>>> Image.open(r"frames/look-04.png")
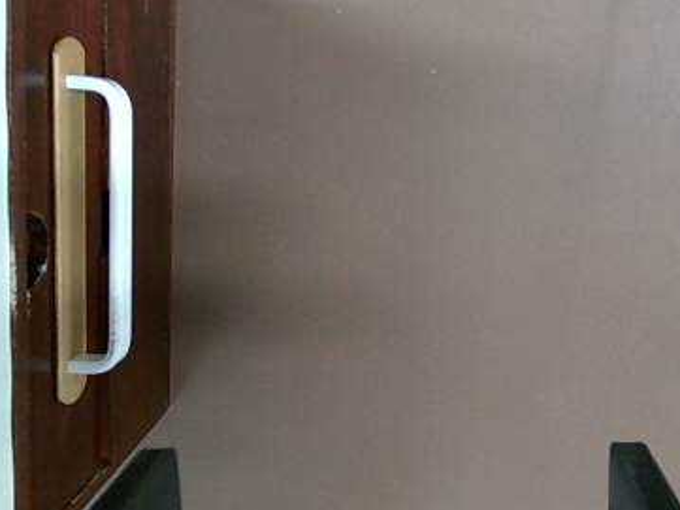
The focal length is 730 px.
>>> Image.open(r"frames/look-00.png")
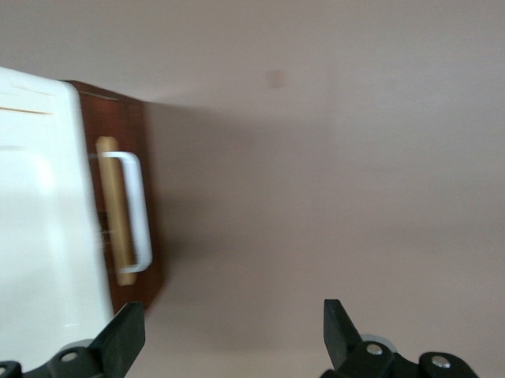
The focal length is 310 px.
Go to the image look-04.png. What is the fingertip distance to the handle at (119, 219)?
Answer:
34.7 centimeters
